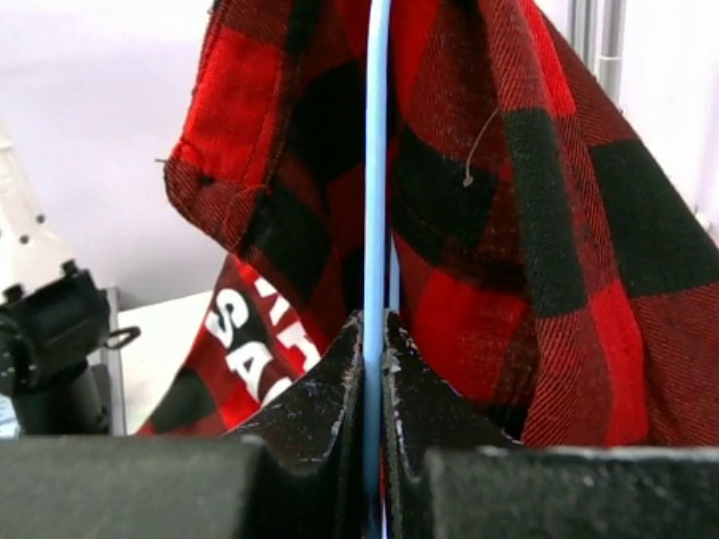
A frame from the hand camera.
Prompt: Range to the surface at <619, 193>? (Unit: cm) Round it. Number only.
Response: 16

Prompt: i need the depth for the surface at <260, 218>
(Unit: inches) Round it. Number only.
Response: 7

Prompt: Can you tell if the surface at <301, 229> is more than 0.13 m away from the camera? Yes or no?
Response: Yes.

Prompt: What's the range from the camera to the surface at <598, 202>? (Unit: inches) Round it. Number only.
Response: 6

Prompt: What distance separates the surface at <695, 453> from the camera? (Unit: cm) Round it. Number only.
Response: 3

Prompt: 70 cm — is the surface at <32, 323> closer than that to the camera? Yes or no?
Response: Yes.

